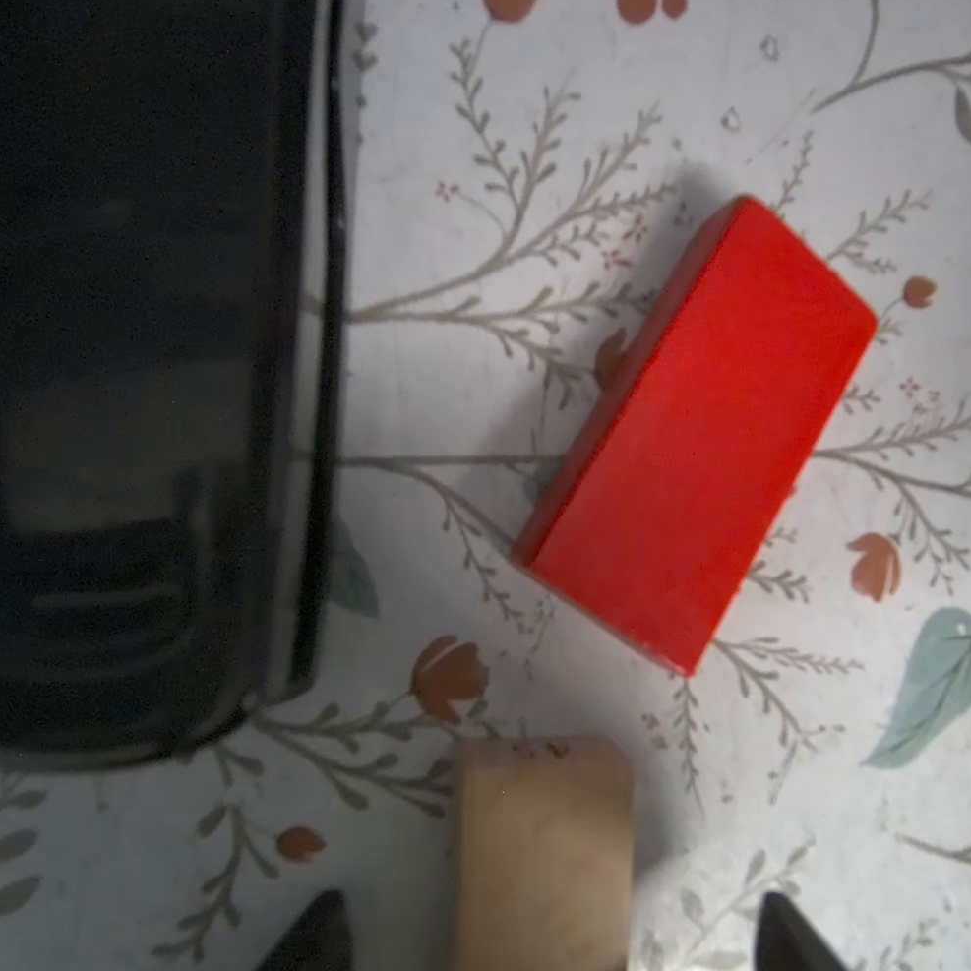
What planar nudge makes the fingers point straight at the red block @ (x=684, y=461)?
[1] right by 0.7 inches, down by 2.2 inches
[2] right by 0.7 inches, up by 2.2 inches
[2]
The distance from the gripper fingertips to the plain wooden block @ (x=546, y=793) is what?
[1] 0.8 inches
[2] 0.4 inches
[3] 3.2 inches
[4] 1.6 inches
[1]
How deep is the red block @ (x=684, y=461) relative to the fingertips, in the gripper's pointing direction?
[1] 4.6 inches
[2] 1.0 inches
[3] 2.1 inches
[2]
